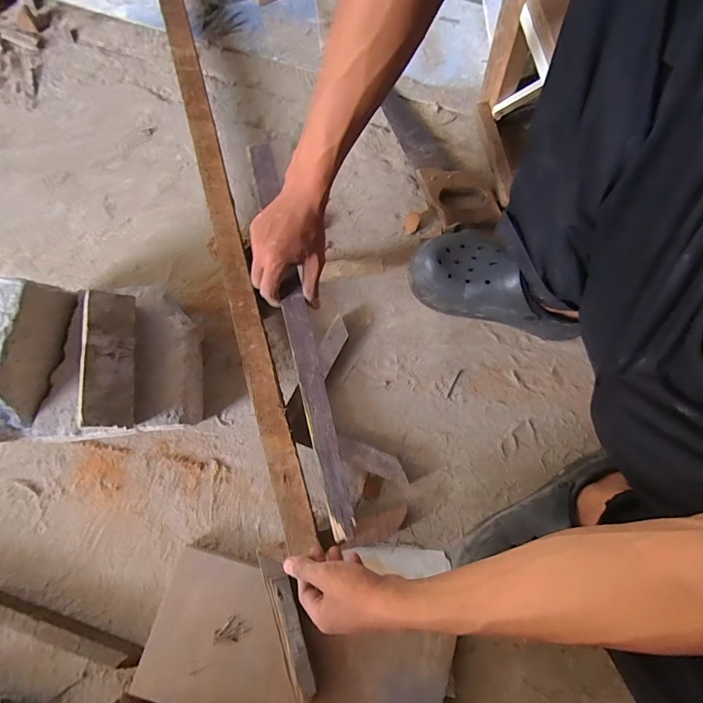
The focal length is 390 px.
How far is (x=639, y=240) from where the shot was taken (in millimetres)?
308

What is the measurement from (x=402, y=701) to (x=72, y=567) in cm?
47.0

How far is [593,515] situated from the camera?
0.400 meters

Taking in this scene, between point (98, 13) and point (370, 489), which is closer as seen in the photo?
point (370, 489)

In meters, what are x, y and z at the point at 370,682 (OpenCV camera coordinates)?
(0.025, 0.422, 0.465)

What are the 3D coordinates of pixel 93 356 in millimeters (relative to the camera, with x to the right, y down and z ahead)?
(-304, 8, 482)

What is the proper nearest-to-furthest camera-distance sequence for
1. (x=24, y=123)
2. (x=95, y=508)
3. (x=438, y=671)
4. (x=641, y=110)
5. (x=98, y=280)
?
(x=641, y=110) < (x=438, y=671) < (x=95, y=508) < (x=98, y=280) < (x=24, y=123)

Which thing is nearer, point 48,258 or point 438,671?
point 438,671

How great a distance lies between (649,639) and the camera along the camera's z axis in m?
0.219

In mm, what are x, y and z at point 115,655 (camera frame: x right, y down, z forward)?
(-290, 379, 475)

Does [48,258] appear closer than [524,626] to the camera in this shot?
No

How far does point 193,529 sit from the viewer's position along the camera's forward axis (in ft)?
1.753

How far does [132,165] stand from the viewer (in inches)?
26.69

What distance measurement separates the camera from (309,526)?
0.473 m

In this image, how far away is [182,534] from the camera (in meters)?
0.533

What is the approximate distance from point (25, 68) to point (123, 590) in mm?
854

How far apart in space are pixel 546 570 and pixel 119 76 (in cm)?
94.1

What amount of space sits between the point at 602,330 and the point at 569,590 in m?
0.267

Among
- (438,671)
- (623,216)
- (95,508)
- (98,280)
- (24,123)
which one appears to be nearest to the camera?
(623,216)

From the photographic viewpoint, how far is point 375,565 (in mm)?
499

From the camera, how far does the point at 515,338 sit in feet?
1.915

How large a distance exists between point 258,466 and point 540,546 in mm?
386

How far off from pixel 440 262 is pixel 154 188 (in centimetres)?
47.8
